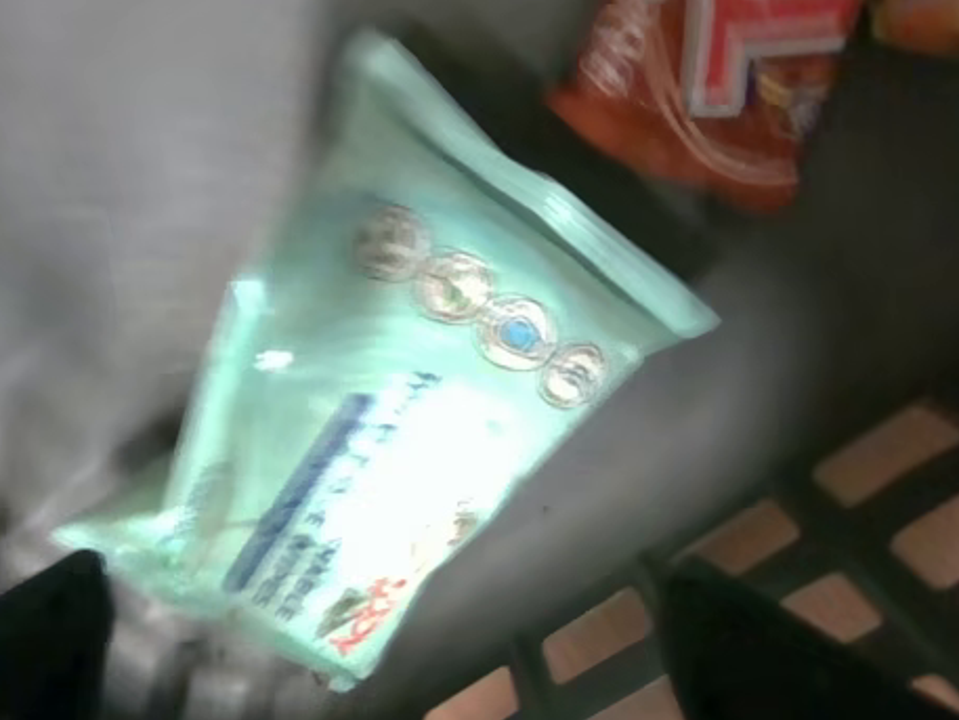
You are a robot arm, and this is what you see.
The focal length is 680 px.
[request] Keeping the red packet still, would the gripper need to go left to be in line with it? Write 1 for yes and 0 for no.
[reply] 0
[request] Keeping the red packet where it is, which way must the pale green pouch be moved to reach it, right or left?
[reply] right
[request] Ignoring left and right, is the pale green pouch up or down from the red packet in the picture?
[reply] down
